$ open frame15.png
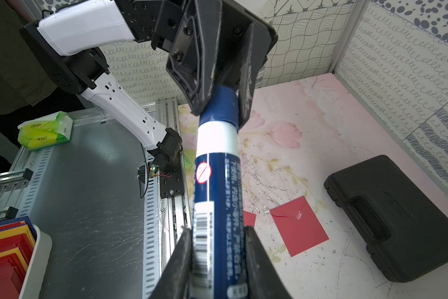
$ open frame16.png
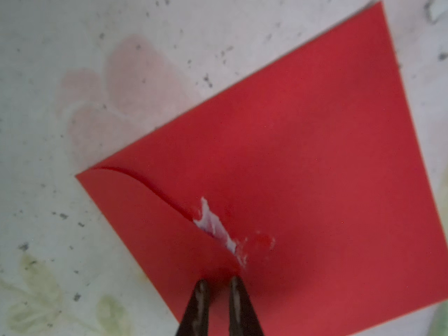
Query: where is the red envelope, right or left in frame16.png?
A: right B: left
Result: A
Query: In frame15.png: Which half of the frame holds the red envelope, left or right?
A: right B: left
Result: A
